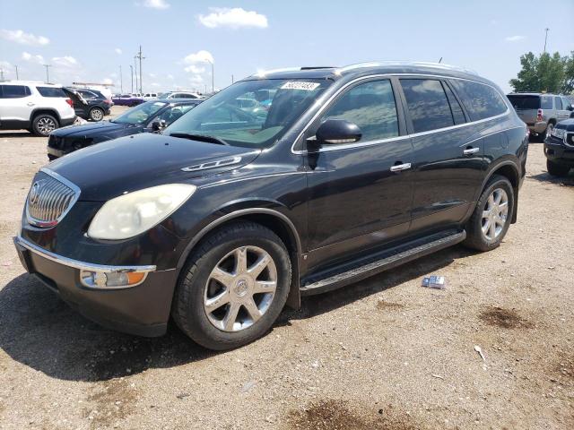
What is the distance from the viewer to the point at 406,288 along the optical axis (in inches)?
165

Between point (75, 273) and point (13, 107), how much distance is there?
15.8 m

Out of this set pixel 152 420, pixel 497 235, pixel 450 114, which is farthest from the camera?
pixel 497 235

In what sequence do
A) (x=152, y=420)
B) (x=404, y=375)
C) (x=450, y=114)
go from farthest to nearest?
(x=450, y=114) > (x=404, y=375) > (x=152, y=420)

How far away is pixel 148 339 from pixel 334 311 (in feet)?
4.62

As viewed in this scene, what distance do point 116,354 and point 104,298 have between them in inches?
22.4

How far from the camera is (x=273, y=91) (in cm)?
380

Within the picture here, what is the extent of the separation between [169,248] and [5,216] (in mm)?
4489

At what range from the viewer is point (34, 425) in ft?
7.79

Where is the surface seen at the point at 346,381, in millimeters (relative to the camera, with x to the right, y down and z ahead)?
(354, 987, 2830)

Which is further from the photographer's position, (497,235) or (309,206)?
(497,235)

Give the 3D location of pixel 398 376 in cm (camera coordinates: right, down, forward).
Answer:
(68, 98, 289)

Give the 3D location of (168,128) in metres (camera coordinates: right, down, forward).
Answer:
(-1.02, -0.74, 4.08)

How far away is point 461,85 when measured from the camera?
184 inches

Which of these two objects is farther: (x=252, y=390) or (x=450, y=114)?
(x=450, y=114)

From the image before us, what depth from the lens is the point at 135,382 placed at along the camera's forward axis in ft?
9.04

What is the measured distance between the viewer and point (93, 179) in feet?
9.36

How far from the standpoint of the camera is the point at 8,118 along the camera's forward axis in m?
15.7

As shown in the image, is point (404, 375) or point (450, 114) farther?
point (450, 114)

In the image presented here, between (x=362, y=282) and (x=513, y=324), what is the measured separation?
126 cm

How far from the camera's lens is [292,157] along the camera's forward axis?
3.21m

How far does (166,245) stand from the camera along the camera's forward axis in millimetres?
2635

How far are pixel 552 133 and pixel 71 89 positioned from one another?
22077 mm
